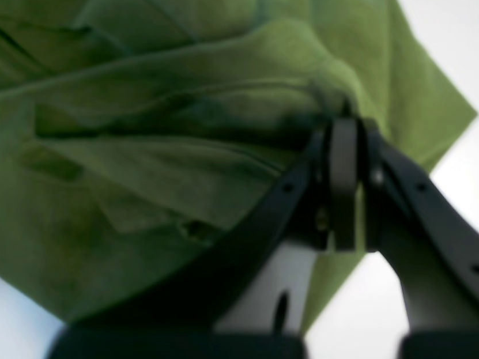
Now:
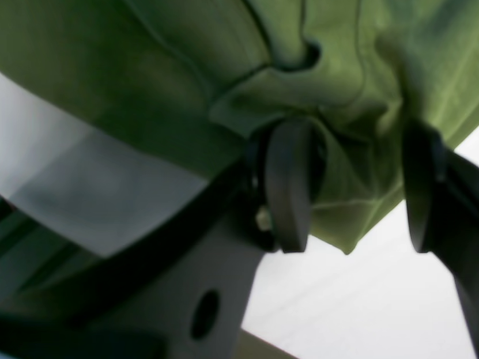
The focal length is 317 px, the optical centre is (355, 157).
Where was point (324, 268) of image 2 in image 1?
out of view
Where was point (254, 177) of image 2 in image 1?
on the gripper
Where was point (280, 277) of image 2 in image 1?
out of view
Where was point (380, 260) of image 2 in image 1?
out of view
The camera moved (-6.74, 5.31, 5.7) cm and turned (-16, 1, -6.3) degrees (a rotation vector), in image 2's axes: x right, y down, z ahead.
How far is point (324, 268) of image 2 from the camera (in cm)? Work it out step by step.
Same point in image 1: out of view, so can't triangulate
Estimated depth ≈ 19.3 cm
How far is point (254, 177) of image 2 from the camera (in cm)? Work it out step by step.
Same point in image 1: it moves with the camera, so can't triangulate
Estimated depth ≈ 8.5 cm
